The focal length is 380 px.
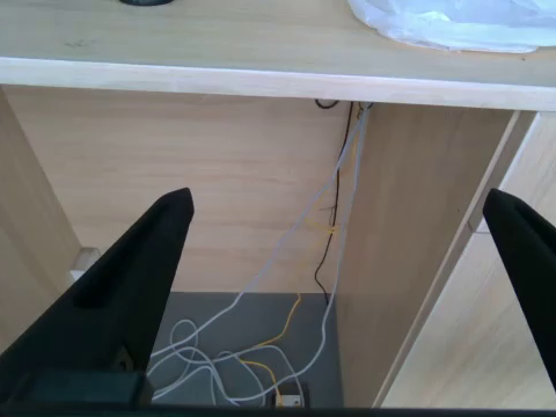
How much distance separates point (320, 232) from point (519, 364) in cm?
60.5

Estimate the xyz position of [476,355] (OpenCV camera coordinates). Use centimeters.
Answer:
(29.1, 21.4, 52.9)

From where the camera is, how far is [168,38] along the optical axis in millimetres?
294

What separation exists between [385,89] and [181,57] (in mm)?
138

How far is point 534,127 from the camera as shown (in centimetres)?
26.9

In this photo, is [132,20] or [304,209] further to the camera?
[304,209]

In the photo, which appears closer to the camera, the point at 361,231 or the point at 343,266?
the point at 361,231

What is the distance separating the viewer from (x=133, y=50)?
0.898 feet

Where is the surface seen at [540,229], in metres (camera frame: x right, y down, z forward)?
(0.076, 0.006, 0.104)

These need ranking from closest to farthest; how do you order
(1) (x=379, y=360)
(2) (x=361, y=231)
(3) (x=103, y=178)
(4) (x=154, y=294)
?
1. (4) (x=154, y=294)
2. (1) (x=379, y=360)
3. (2) (x=361, y=231)
4. (3) (x=103, y=178)

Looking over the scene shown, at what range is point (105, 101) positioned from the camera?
844mm

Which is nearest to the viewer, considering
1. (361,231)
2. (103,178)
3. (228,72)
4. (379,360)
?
(228,72)

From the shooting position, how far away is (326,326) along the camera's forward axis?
117.1 cm

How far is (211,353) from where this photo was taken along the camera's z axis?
1.146 metres

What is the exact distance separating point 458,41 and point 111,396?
0.312 metres

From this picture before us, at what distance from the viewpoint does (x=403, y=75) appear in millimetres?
251

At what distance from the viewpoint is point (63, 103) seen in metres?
0.849

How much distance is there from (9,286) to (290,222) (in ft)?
2.122

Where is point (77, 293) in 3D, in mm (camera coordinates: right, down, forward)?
(-44, 19, 89)

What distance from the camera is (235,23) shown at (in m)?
0.326

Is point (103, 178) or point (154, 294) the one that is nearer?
point (154, 294)

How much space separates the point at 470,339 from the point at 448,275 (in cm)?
16.4

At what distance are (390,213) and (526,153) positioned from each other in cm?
35.0
